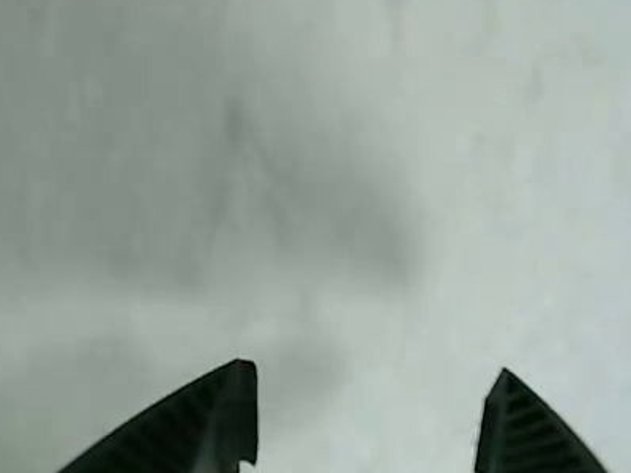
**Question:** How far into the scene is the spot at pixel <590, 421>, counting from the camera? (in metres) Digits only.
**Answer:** 0.164

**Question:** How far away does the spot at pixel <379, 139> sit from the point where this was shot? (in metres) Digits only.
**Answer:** 0.147

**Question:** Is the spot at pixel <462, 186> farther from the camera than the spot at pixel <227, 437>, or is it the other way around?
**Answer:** spot at pixel <462, 186>

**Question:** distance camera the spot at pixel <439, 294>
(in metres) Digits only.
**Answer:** 0.154

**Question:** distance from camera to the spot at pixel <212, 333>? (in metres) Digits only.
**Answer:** 0.145

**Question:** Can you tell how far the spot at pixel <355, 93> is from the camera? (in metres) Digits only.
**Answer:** 0.145

